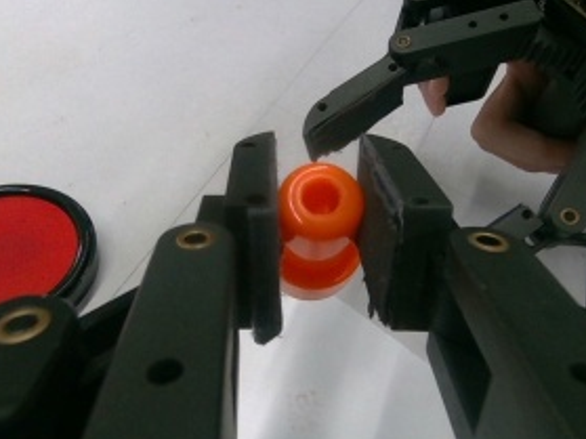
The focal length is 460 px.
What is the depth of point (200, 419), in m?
0.047
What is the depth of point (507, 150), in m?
0.202
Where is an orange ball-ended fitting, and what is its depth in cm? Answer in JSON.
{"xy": [320, 194], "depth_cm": 10.6}
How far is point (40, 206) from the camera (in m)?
0.195
